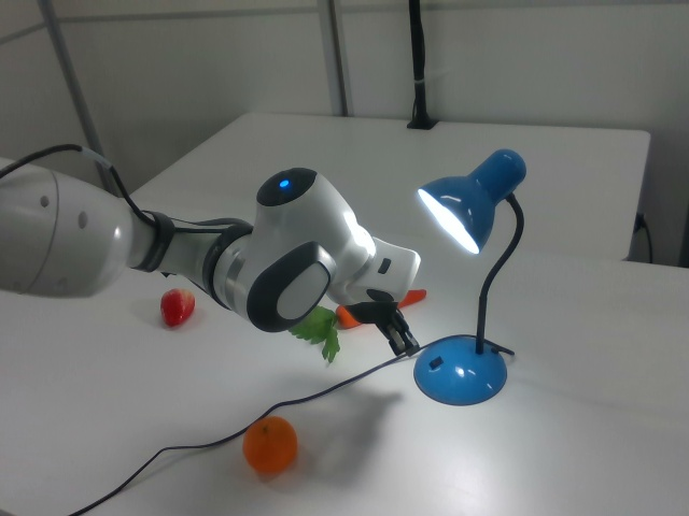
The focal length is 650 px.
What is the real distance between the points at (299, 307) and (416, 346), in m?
0.281
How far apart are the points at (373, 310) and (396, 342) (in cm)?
6.1
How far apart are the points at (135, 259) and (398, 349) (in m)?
0.348
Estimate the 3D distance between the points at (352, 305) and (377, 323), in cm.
4.5
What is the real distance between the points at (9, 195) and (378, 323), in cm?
46.8
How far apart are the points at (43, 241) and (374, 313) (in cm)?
41.9
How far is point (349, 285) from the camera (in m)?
0.765
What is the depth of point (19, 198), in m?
0.505
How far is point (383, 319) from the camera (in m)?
0.831
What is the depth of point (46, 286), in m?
0.533
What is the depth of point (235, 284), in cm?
70.1
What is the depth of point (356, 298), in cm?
78.0
